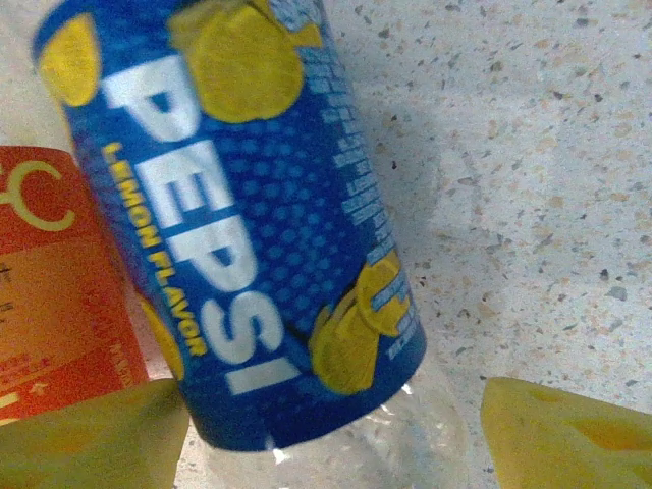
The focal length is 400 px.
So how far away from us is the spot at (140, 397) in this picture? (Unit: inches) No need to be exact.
3
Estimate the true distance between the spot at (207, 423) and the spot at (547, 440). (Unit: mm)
59
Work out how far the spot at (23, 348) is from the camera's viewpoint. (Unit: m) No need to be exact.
0.09
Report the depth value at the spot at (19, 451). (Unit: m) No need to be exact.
0.06
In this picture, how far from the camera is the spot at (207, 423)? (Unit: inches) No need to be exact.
3
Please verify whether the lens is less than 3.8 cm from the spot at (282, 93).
no
